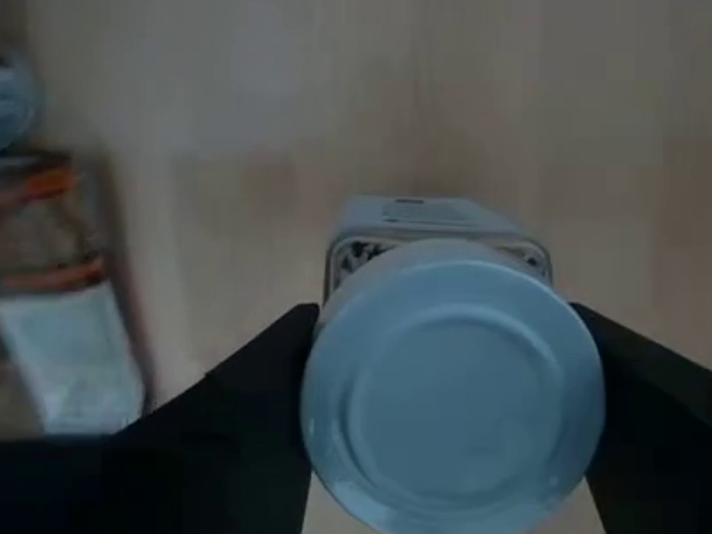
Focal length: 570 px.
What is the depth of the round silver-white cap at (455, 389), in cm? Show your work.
Real size: about 4.3 cm
Endpoints: (303, 389), (602, 389)
Apparent size = 602 - 303 = 299 px
Depth = focal length * real size / apparent size = 570 * 4.3 / 299 = 8.2 cm
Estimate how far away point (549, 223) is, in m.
0.207
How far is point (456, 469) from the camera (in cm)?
8.4
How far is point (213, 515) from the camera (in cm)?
5.3
